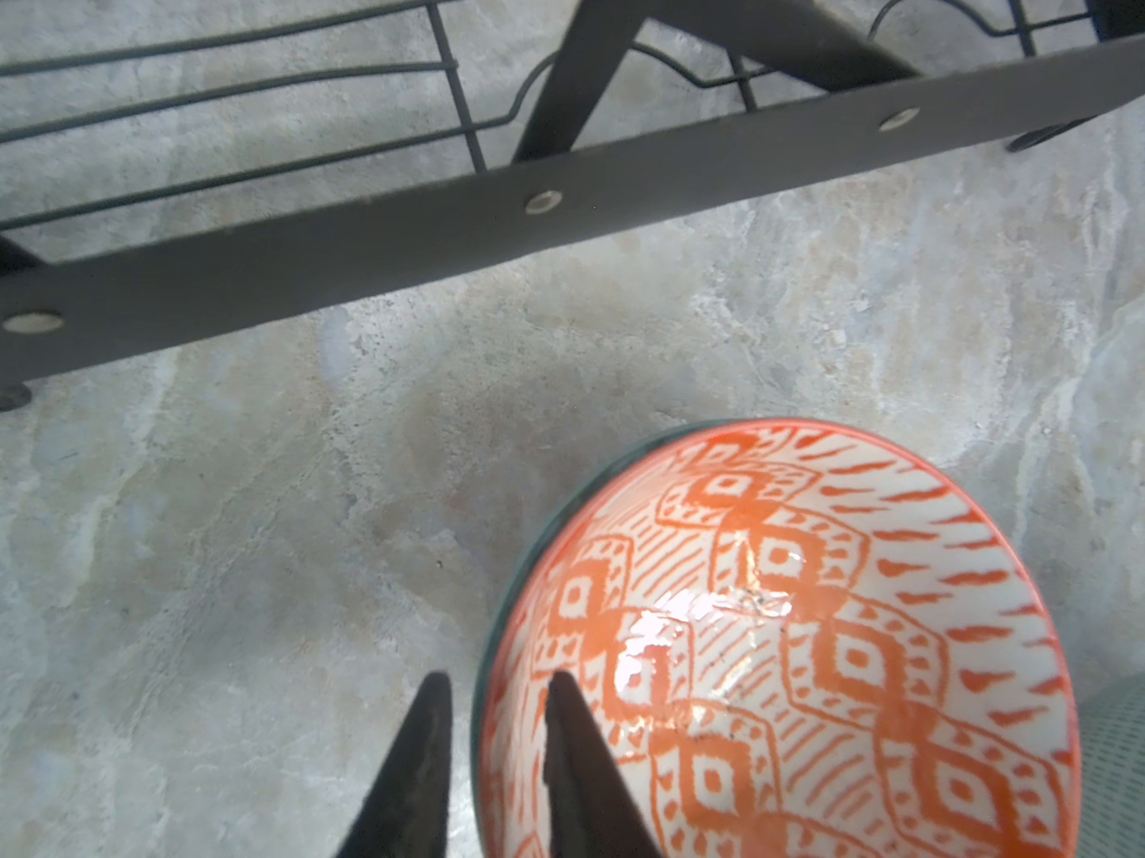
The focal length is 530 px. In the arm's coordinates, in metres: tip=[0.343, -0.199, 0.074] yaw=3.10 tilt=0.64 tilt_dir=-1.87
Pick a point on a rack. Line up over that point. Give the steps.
Rack: pixel (23, 302)
Spot straight below the gripper: (500, 692)
Error right in the picture ≈ -0.077 m
Error up in the picture ≈ 0.061 m
Picture right, in the arm's axes = (cos(yaw), sin(yaw)) = (cos(3.10), sin(3.10)) = (-0.999, 0.042)
Picture up, in the arm's axes = (-sin(yaw), cos(yaw)) = (-0.042, -0.999)
Move = error right * picture right + error up * picture up = -0.077 * (-0.999, 0.042) + 0.061 * (-0.042, -0.999) = (0.074, -0.064) m
New position = tip + move = (0.343, -0.199) + (0.074, -0.064) = (0.417, -0.263) m
Length of the move = sqrt(0.074^2 + (-0.064)^2) = 0.098 m
Lined up before the move (within 0.02 m)? 0.098 >= 0.02, so no
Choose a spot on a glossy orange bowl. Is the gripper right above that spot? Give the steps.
Glossy orange bowl: pixel (788, 612)
Spot straight below the gripper: (500, 692)
Error right in the picture ≈ 0.086 m
Error up in the picture ≈ 0.002 m
Picture right, in the arm's axes = (cos(yaw), sin(yaw)) = (cos(3.10), sin(3.10)) = (-0.999, 0.042)
Picture up, in the arm's axes = (-sin(yaw), cos(yaw)) = (-0.042, -0.999)
Move = error right * picture right + error up * picture up = 0.086 * (-0.999, 0.042) + 0.002 * (-0.042, -0.999) = (-0.086, 0.002) m
New position = tip + move = (0.343, -0.199) + (-0.086, 0.002) = (0.257, -0.197) m
Length of the move = sqrt((-0.086)^2 + 0.002^2) = 0.086 m
Lined up (within 0.02 m)? 0.086 >= 0.02, so no
